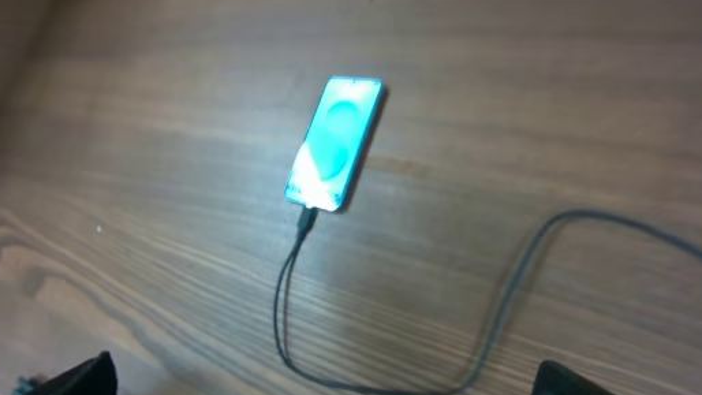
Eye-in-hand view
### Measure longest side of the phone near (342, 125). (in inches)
5.8

